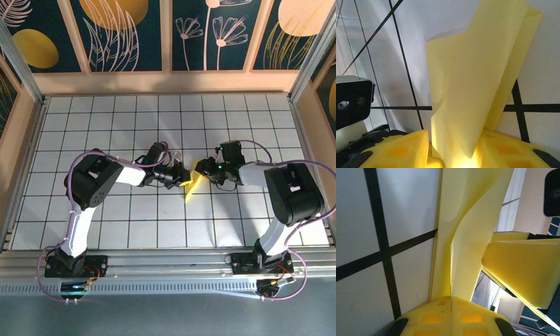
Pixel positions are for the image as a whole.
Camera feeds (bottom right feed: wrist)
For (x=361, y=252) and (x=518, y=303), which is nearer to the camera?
(x=361, y=252)

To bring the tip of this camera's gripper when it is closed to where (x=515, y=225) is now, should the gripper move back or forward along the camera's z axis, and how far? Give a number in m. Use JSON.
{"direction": "forward", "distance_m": 0.434}

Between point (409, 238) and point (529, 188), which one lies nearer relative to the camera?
point (409, 238)

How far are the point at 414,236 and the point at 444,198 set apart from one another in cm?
2.7

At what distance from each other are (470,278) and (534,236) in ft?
0.25

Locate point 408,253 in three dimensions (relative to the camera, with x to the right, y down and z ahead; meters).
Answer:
(-0.018, 0.000, 0.062)

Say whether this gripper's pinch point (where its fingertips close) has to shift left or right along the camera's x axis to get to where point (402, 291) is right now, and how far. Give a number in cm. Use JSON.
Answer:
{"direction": "left", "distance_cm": 2.3}

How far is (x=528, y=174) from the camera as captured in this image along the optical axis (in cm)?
45.2

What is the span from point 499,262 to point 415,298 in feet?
0.17

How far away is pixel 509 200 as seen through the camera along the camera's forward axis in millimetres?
266

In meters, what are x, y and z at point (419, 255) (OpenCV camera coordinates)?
(-0.014, 0.001, 0.069)

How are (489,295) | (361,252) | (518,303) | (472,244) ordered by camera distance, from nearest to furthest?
(361,252) → (472,244) → (489,295) → (518,303)

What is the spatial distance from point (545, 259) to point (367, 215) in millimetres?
77

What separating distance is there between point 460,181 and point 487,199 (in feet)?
0.09

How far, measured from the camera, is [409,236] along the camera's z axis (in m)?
0.06

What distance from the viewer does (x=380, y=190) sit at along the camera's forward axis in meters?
0.04

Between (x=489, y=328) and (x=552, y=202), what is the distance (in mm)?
140

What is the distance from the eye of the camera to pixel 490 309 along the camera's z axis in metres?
0.43

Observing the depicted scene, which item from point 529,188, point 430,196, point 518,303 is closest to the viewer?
point 430,196

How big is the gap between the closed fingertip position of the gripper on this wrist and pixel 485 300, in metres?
0.22

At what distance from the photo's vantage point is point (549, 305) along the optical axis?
2.63 inches

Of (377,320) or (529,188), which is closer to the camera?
(377,320)

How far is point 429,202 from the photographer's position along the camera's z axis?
67 millimetres

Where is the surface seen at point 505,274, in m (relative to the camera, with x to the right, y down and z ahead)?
(0.032, 0.012, 0.075)

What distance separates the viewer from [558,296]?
0.216 ft

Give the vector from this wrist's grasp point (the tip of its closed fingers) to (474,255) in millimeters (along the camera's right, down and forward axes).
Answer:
(18, -33, 8)

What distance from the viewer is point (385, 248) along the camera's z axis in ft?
0.17
